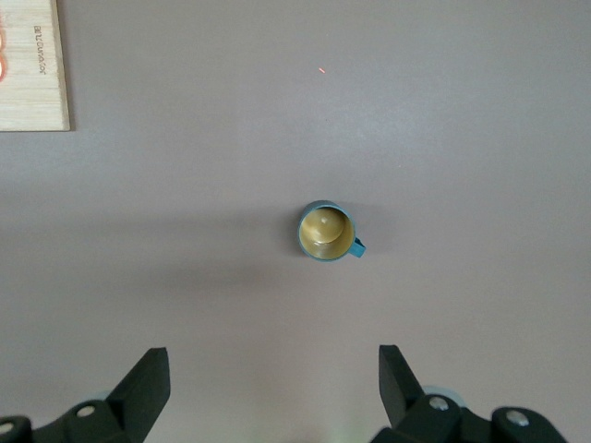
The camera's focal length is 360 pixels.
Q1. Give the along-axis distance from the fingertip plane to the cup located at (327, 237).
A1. Approx. 44 centimeters

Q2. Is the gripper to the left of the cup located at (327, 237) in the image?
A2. Yep

